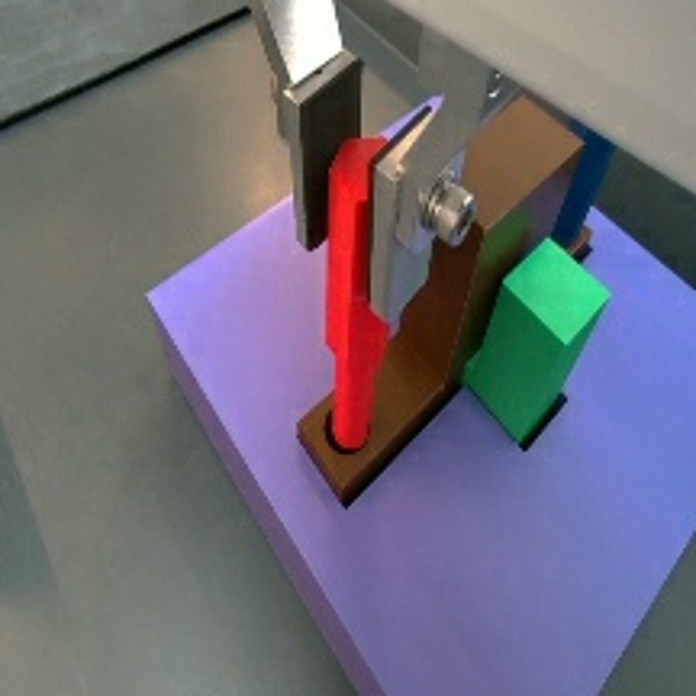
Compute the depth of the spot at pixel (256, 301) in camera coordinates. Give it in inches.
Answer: Its depth is about 10 inches.
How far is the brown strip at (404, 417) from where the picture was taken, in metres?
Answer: 0.22 metres or so.
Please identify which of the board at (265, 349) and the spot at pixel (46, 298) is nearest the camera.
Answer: The board at (265, 349) is in front.
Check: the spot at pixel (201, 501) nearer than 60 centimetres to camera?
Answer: yes
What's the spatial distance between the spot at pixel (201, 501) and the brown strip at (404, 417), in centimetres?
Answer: Just about 12 centimetres.
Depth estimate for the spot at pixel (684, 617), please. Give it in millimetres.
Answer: That's 250 millimetres.
